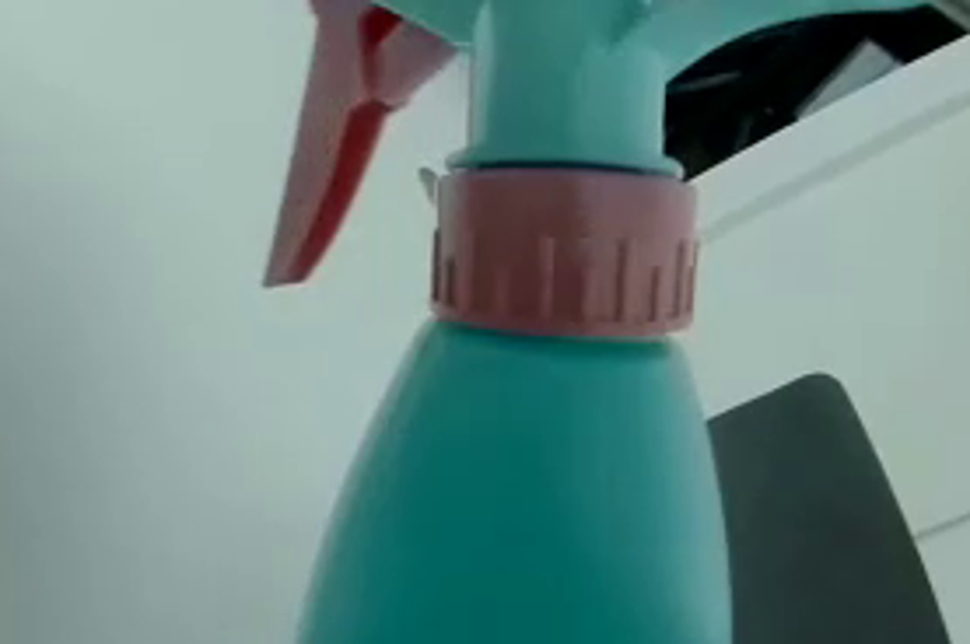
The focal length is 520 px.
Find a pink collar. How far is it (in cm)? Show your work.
Position in the image: (569, 246)
Edges: (560, 338), (568, 170)
Size in pixels = sqrt((568 - 560)**2 + (338 - 170)**2) = 168 px
Real size ~ 2.3 cm
Distance = focal length * real size / size in pixels = 520 * 2.3 / 168 = 7.1 cm
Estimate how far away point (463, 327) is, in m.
0.08
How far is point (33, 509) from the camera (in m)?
0.15
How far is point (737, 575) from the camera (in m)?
0.29
